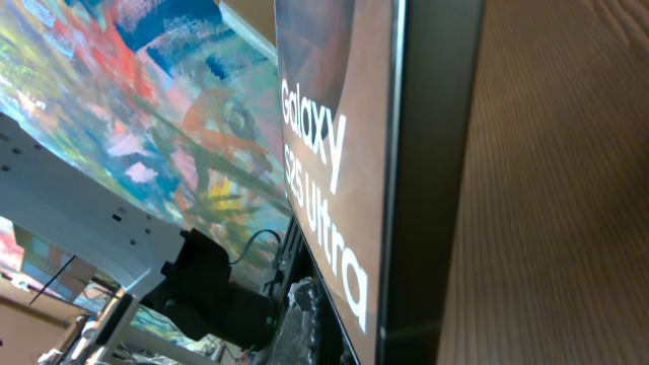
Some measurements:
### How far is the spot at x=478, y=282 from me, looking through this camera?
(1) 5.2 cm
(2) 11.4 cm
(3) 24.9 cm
(3) 24.9 cm

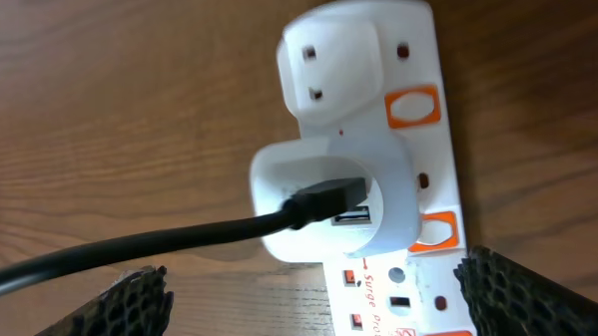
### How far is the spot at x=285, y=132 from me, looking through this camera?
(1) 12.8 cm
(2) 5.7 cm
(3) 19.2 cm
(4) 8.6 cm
(3) 19.2 cm

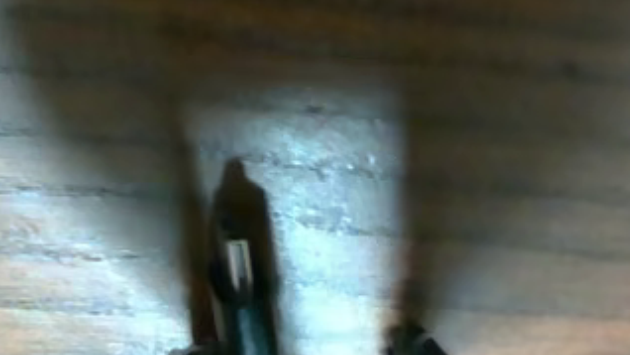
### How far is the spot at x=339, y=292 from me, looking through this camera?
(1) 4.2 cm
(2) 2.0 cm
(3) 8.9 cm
(3) 8.9 cm

